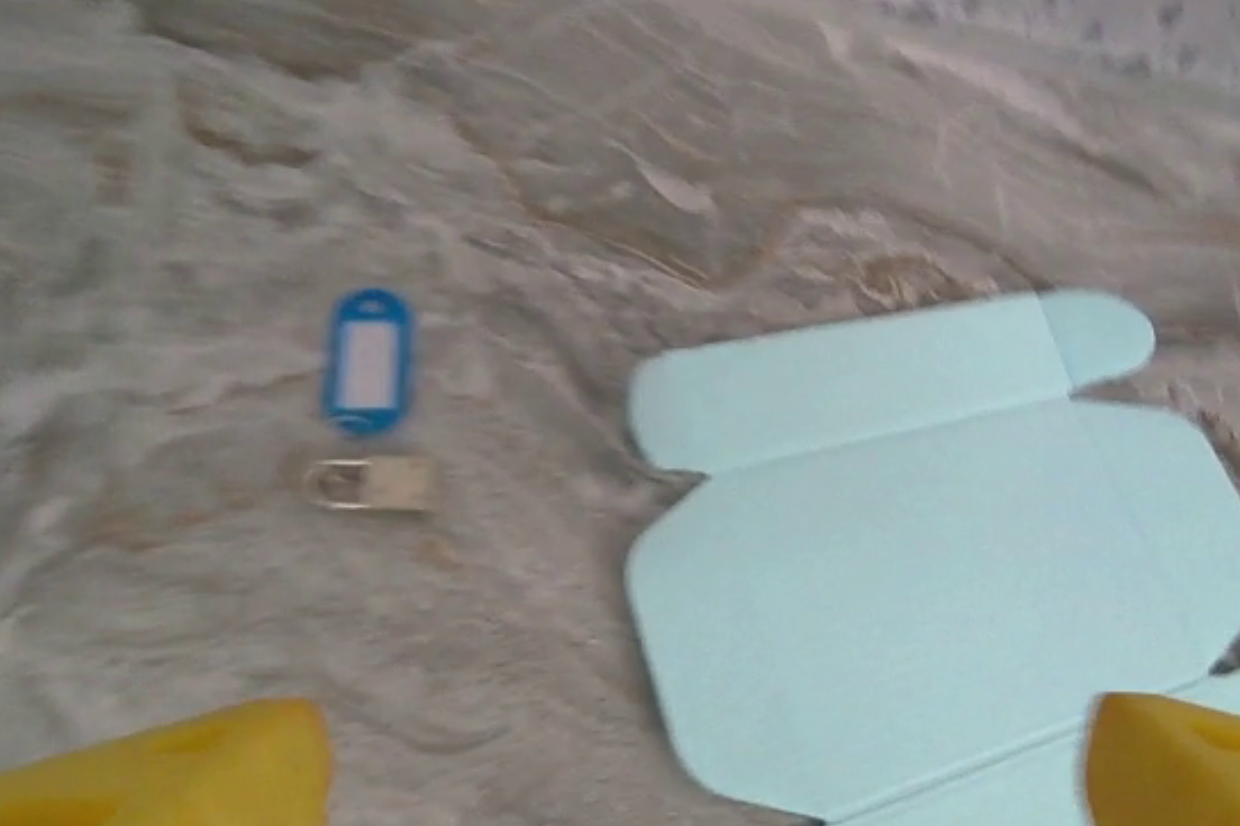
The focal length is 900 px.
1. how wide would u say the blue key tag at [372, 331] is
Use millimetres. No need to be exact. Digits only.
23
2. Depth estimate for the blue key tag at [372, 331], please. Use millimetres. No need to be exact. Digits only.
261
